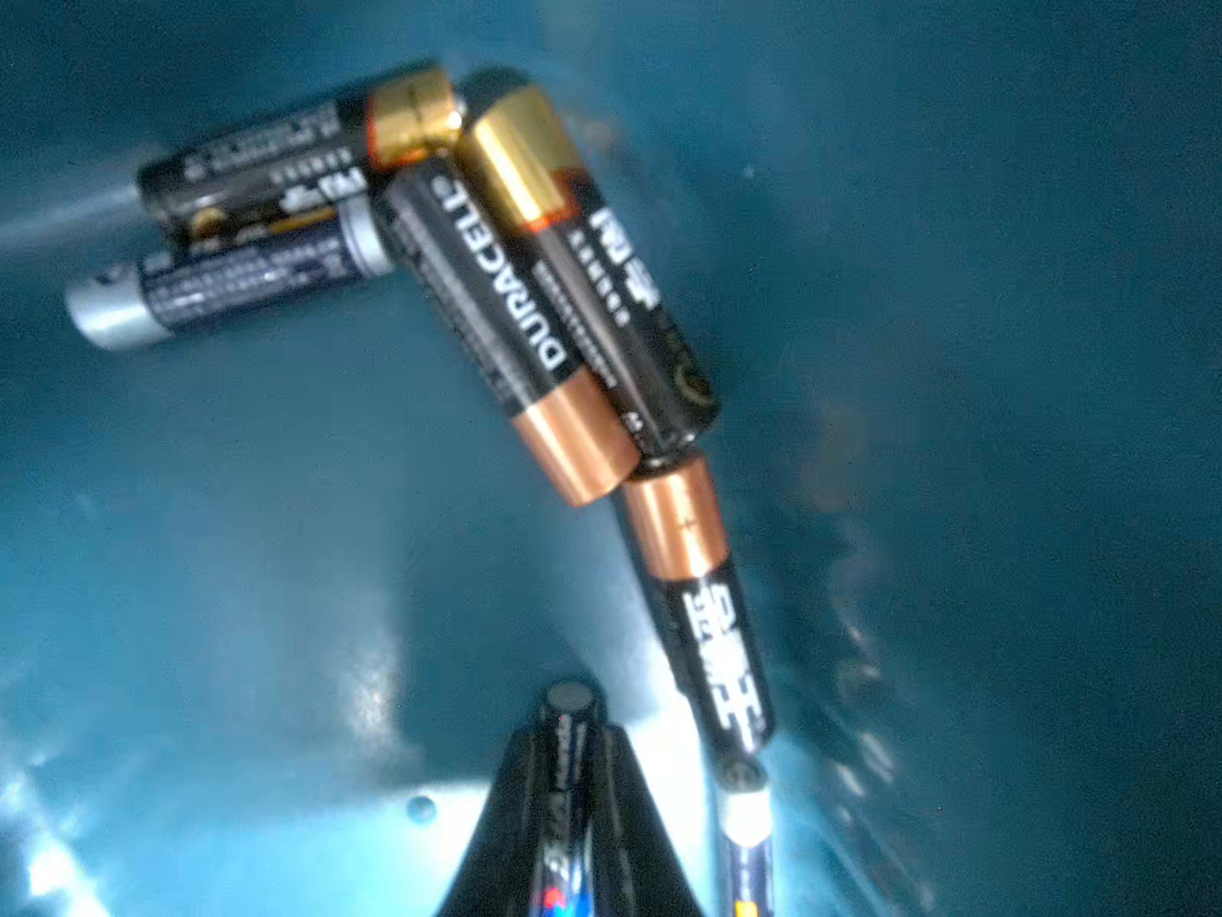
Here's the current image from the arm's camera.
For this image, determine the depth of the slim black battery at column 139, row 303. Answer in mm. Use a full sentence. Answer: The estimated depth of the slim black battery at column 139, row 303 from the camera is 72 mm.
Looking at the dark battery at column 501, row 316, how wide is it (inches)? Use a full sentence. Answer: In reality, the dark battery at column 501, row 316 is 0.5 in wide.
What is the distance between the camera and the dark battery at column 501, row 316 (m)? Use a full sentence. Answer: In this image, the depth of the dark battery at column 501, row 316 is roughly 0.069 m.
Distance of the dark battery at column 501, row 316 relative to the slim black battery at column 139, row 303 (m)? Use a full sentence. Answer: Between the slim black battery at column 139, row 303 and the dark battery at column 501, row 316, the distance is 0.051 m.
